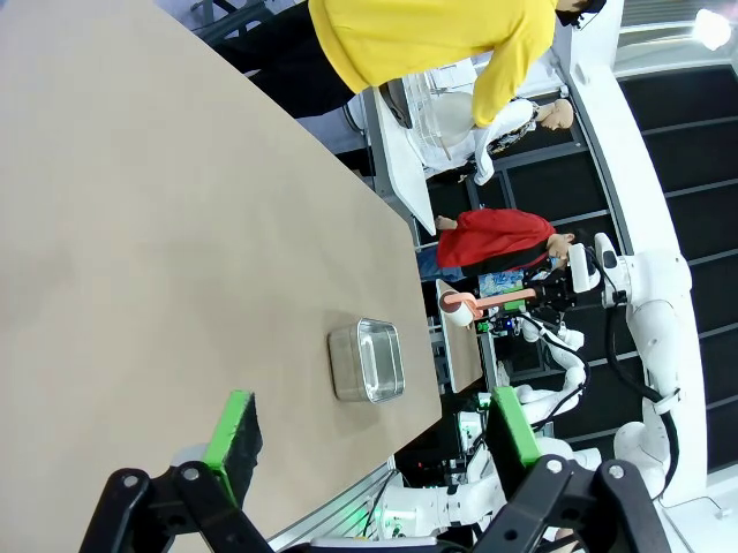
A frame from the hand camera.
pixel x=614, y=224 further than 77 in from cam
Yep.
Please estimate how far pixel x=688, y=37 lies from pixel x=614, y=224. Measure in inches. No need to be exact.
109
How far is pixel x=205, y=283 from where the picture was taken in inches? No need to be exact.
16
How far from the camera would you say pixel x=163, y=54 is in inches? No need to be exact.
15
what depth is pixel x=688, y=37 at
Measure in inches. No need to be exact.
135
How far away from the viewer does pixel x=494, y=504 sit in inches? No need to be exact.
37
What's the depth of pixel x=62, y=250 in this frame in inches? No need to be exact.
10
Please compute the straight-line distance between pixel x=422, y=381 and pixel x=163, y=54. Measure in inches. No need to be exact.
36
